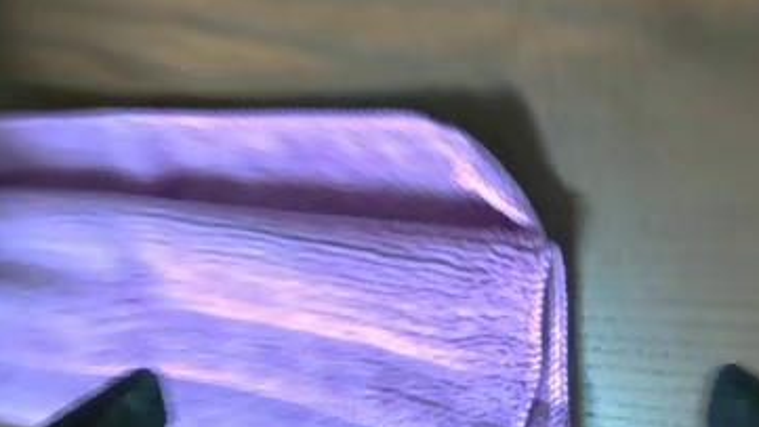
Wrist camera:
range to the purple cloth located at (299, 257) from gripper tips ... 146 millimeters.
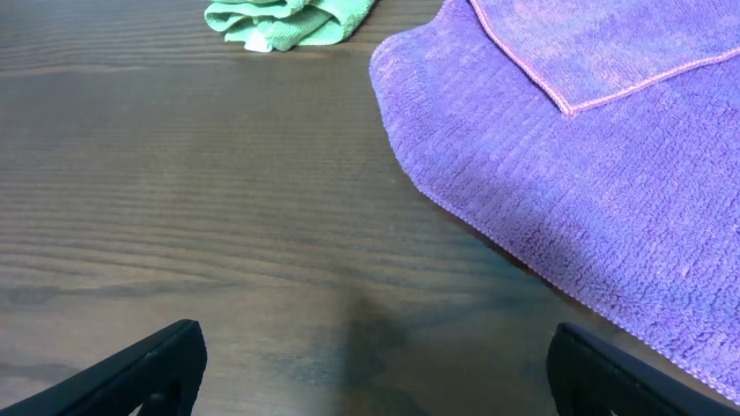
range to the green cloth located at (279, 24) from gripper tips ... 265 millimeters.
